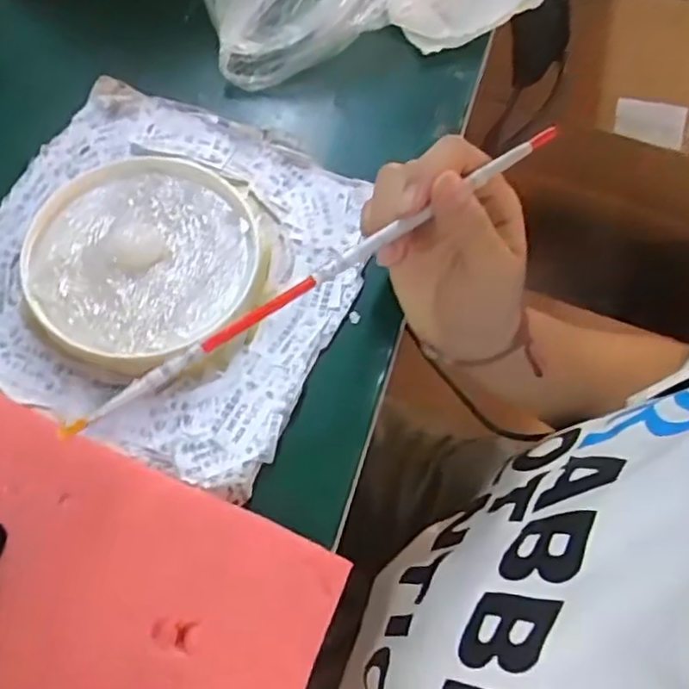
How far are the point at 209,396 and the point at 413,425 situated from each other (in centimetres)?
36.0

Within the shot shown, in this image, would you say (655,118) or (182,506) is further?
(655,118)

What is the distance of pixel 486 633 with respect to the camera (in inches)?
10.98

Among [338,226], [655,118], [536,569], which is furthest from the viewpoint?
[655,118]

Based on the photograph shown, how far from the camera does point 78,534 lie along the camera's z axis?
11.92 inches

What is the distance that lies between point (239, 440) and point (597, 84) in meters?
0.906

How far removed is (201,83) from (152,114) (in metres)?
0.060

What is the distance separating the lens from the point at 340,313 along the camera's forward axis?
0.362 m

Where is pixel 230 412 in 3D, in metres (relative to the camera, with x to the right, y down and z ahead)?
(-0.056, 0.033, 0.333)

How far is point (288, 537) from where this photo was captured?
12.02 inches

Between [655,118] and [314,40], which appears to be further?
[655,118]

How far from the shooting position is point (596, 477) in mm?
299

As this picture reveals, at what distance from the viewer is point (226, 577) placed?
0.298 metres

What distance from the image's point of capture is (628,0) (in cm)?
97.7

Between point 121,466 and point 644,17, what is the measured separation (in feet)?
3.325

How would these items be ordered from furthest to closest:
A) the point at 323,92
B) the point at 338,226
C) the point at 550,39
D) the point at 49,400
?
the point at 550,39
the point at 323,92
the point at 338,226
the point at 49,400

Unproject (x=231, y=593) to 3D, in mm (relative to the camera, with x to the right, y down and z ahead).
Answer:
(-49, 109, 295)

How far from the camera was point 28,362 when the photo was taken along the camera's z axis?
0.341 metres

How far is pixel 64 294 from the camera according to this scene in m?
0.342

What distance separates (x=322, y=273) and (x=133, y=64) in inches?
10.83

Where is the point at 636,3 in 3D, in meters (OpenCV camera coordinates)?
(0.424, -0.494, 0.980)

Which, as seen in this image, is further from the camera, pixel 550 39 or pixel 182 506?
pixel 550 39

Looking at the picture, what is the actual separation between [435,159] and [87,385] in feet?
0.656
